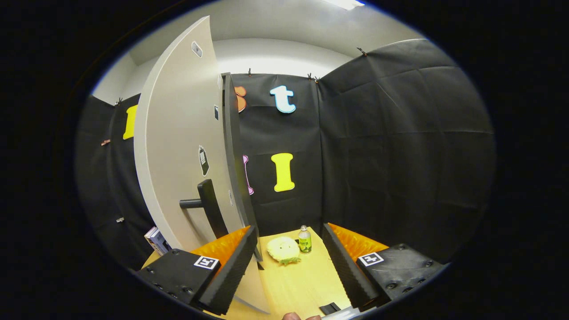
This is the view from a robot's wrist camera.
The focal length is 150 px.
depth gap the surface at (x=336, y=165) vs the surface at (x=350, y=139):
169 mm
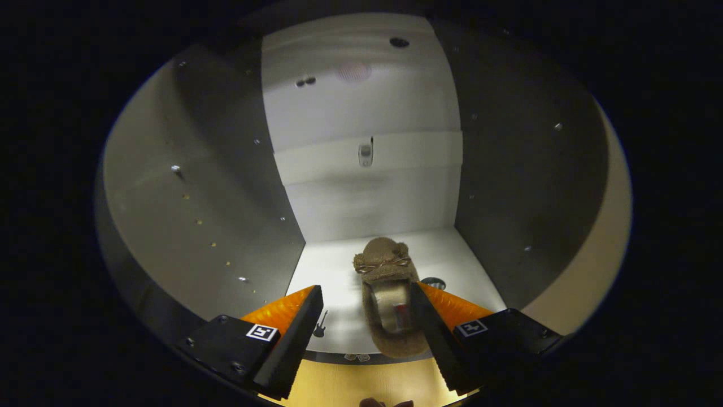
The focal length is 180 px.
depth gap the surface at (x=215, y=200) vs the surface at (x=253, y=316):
75 mm
